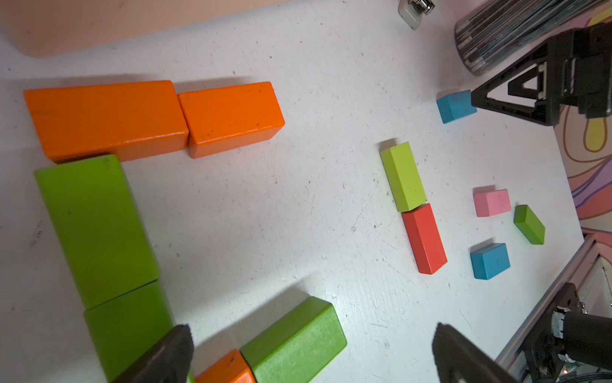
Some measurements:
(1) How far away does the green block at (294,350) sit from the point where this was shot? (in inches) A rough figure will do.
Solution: Depth: 6 inches.
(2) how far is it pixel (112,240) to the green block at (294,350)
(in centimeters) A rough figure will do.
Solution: Best guess: 11 centimeters.
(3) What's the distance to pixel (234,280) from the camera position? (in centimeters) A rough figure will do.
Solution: The depth is 16 centimeters.
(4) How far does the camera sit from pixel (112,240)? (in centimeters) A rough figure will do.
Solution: 11 centimeters, roughly.
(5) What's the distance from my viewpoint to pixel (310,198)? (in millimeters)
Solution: Roughly 198 millimeters.
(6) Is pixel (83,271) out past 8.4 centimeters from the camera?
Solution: yes
